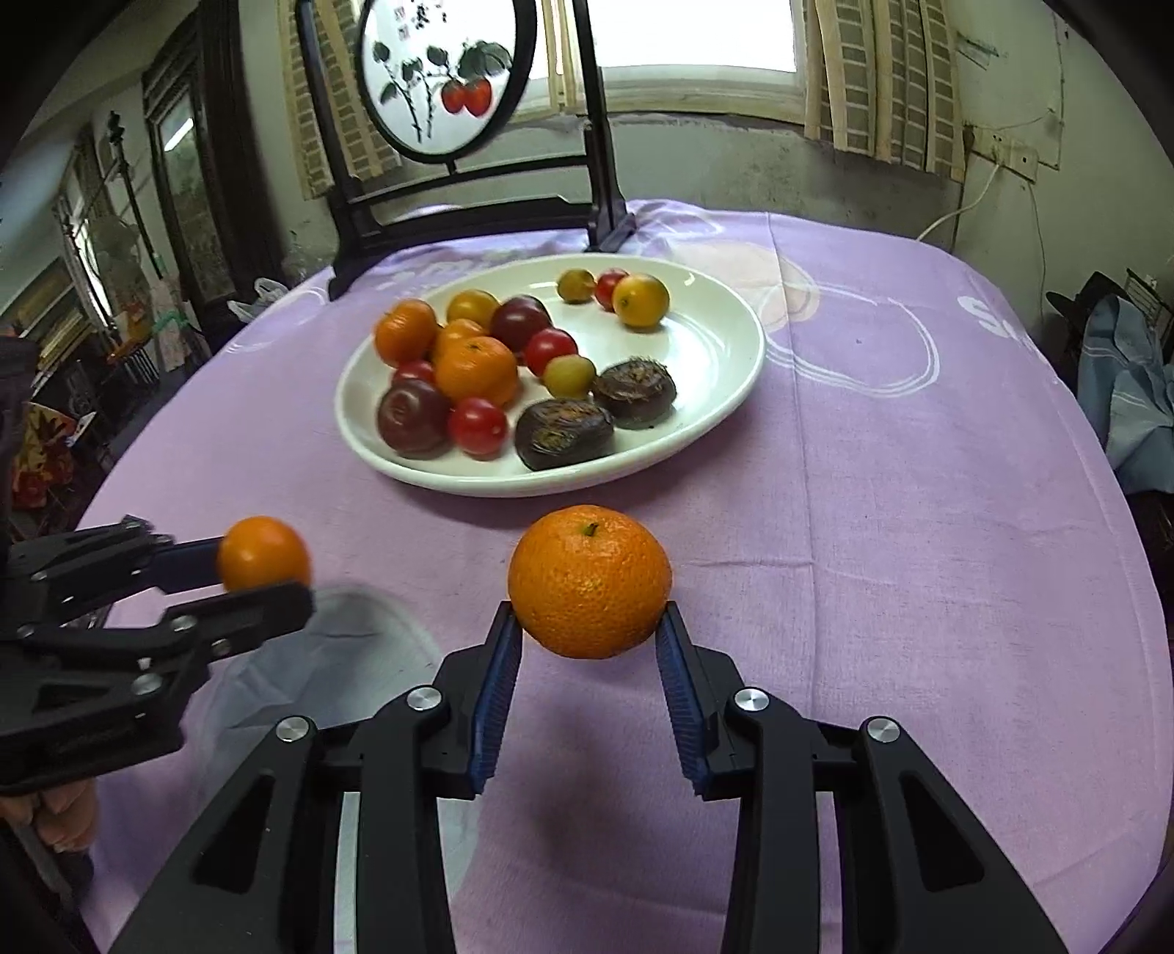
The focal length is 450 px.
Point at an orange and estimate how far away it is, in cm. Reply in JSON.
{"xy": [588, 581], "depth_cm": 10.6}
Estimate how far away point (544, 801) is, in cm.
12.5
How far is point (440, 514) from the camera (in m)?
0.209
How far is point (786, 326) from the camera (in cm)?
27.3
